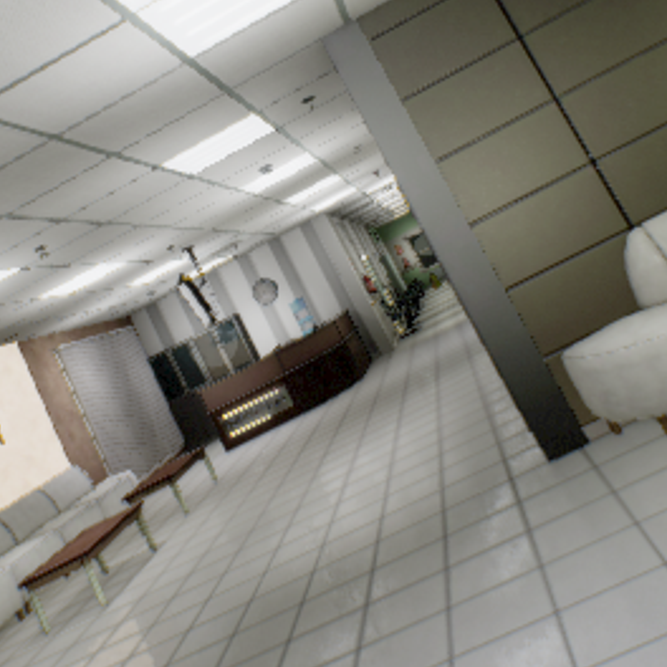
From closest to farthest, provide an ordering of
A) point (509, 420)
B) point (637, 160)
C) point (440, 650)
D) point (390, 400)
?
point (440, 650), point (637, 160), point (509, 420), point (390, 400)

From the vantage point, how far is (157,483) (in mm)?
10880

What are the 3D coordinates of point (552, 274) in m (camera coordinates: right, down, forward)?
(1.46, -0.45, 5.61)

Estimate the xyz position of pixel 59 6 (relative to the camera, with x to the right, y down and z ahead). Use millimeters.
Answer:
(-1217, -1447, 3300)

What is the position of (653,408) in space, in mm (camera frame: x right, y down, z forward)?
(1834, 373, 5008)

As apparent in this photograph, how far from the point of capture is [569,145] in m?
5.49

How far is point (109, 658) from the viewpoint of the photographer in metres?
6.49

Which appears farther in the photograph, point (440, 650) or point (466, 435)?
point (466, 435)

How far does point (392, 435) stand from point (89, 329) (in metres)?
9.05

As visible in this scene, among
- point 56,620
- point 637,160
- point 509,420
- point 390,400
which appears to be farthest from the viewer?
point 390,400

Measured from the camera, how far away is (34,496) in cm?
1188

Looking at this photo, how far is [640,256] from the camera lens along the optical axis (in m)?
5.37

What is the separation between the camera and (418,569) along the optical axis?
16.7 feet

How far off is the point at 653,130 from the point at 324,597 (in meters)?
3.69

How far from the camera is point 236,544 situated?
7.94 metres

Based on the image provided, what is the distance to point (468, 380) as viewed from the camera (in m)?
10.0

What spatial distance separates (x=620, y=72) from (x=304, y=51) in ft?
7.22

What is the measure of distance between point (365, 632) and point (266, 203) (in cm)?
834

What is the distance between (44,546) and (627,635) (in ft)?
27.9

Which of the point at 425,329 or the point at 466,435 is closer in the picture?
the point at 466,435

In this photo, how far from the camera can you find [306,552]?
6.56 metres

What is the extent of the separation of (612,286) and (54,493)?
934 centimetres

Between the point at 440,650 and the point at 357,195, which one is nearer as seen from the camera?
the point at 440,650
